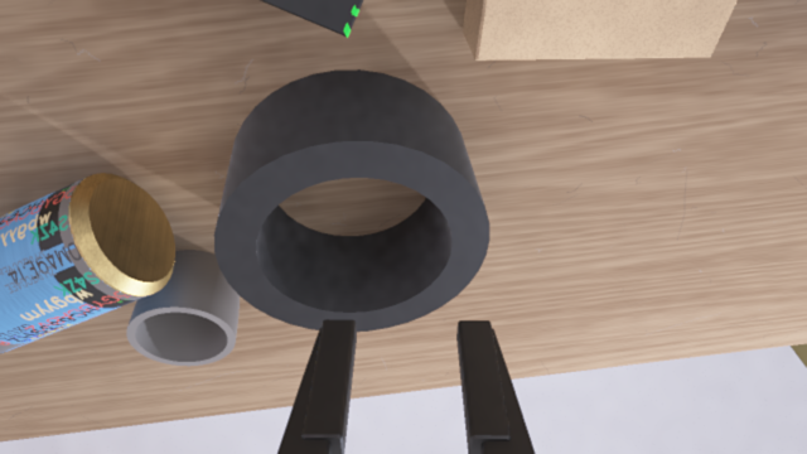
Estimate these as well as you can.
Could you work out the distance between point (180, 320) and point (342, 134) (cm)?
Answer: 16 cm
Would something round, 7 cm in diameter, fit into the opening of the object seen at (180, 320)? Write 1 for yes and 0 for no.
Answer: 0
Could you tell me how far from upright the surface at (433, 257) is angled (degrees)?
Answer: 0°
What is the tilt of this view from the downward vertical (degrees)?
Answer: 45°
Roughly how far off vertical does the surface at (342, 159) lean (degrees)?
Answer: 90°
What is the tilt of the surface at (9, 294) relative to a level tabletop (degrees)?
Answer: 24°
